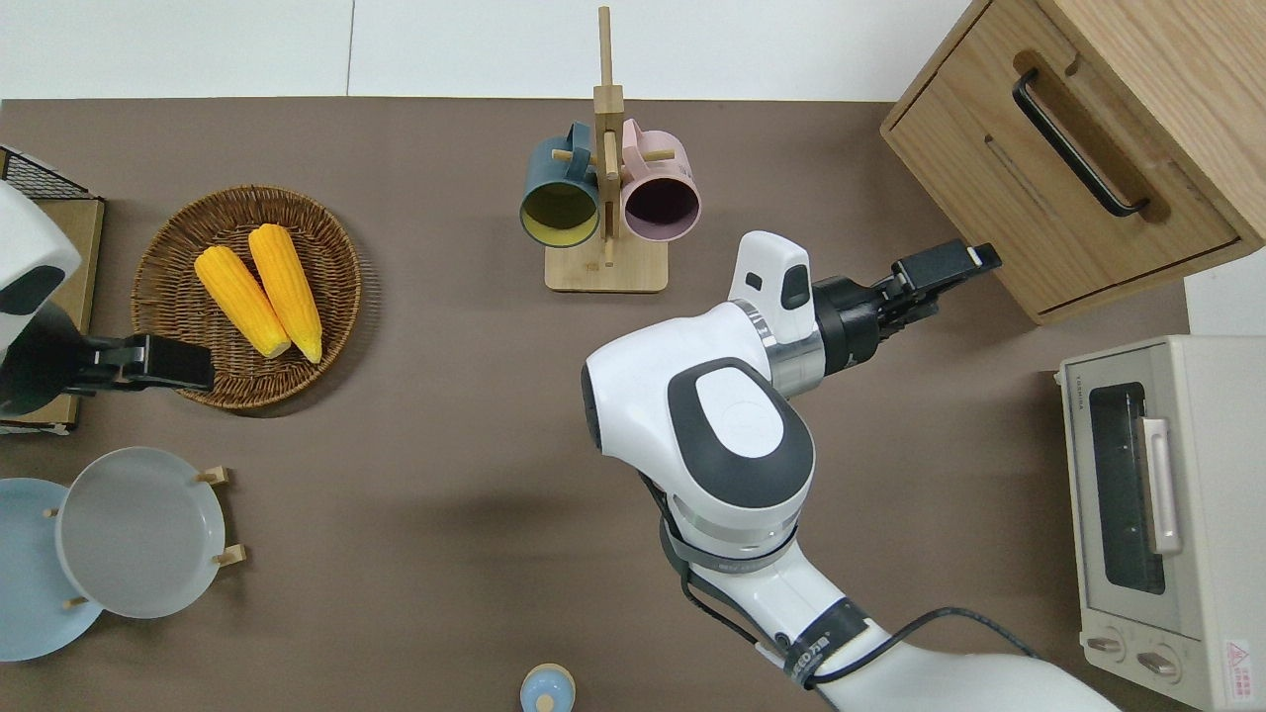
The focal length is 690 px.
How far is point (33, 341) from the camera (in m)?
0.386
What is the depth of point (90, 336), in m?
0.450
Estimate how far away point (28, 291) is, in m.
0.355
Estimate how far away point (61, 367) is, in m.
0.407
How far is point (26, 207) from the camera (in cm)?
36.1
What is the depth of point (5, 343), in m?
0.358
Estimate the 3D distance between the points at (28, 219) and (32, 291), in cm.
3.8
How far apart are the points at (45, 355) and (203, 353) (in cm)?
9.4
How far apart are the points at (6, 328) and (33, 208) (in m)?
0.065
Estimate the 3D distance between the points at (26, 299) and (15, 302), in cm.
0.5
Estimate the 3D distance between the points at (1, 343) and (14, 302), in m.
0.025
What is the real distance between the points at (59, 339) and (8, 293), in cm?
6.8
